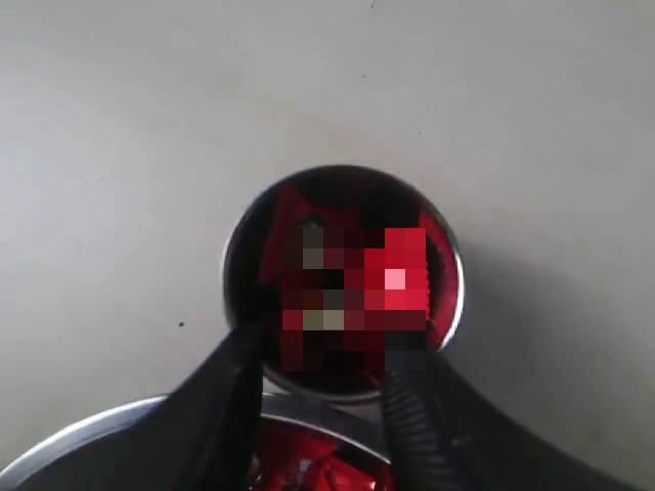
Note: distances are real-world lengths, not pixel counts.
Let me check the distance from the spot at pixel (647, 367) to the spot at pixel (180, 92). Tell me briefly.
Close to 22.7cm.
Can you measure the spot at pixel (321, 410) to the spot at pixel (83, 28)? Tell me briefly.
About 20.3cm, straight-line.
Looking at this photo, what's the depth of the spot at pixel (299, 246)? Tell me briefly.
15.5cm.
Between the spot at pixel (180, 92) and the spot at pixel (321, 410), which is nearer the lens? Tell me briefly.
That would be the spot at pixel (321, 410).
